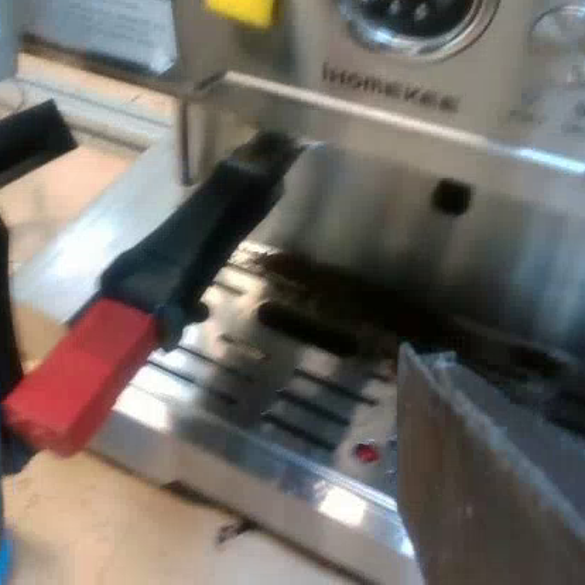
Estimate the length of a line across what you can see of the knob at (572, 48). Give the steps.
Actual span ≈ 2.0 cm
Opposite edges: (572, 6), (572, 86)
Span in pixels = 86 − 6 = 80 px
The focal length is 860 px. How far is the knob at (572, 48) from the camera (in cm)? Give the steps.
Depth = focal length × actual span / span in pixels = 860 × 2.0 / 80 = 21.5 cm
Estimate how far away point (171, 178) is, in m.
0.548
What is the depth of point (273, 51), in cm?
25.5
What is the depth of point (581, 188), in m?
0.228
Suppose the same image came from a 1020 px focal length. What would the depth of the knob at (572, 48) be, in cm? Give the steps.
Depth = focal length × actual span / span in pixels = 1020 × 2.0 / 80 = 25.5 cm
